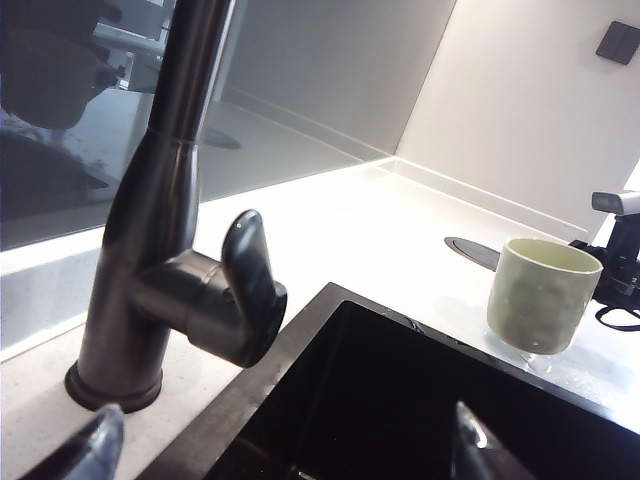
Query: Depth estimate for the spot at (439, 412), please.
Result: The depth is 0.440 metres.
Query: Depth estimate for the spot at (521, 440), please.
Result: The depth is 0.422 metres.
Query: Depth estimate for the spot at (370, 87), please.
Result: The depth is 0.821 metres.
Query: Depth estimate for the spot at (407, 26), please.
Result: The depth is 0.888 metres.
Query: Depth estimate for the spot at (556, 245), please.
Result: The depth is 0.470 metres.
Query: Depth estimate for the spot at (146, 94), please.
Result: The depth is 0.299 metres.
